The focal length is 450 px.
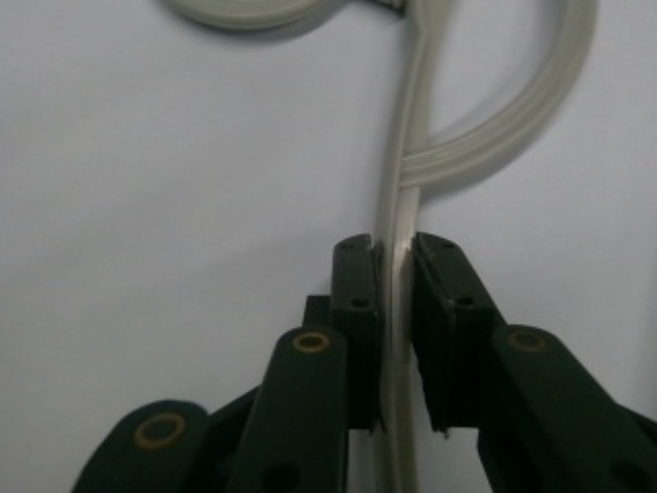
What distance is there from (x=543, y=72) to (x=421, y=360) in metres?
0.082

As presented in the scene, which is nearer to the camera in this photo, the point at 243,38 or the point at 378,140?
the point at 378,140

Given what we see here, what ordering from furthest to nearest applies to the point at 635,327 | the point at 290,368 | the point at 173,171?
1. the point at 173,171
2. the point at 635,327
3. the point at 290,368

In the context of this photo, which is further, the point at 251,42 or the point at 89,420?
the point at 251,42

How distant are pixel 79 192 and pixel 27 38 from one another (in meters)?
0.050

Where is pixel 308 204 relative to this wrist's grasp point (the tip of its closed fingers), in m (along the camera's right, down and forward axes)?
(-0.020, -0.018, 0.004)

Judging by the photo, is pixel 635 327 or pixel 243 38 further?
pixel 243 38

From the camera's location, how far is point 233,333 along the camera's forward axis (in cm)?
10.7

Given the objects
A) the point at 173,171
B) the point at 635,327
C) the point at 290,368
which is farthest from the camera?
the point at 173,171

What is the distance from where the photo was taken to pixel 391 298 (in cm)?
9.3

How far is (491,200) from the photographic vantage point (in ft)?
0.349

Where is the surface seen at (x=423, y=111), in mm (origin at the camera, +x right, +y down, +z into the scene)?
(24, -34, 110)

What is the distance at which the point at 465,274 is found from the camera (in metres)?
0.082

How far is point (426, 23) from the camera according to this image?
116mm

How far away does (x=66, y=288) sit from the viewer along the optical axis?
0.109m

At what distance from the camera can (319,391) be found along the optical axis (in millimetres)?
60

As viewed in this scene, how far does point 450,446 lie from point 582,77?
10.3 cm

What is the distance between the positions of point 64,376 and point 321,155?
0.269ft

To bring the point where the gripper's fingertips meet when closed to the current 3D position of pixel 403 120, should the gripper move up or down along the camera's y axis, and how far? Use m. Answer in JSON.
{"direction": "up", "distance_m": 0.037}

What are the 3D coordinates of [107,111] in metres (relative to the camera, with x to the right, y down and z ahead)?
(-0.059, -0.036, 0.122)

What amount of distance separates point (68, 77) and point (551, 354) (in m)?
0.135

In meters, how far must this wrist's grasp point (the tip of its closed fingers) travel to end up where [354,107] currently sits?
0.044

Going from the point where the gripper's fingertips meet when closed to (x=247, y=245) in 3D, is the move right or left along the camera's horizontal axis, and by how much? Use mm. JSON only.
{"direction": "left", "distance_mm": 35}

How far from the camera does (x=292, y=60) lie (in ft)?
0.419

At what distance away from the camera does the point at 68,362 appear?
0.345ft

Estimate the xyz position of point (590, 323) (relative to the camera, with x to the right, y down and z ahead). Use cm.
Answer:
(5.9, 1.7, 9.8)
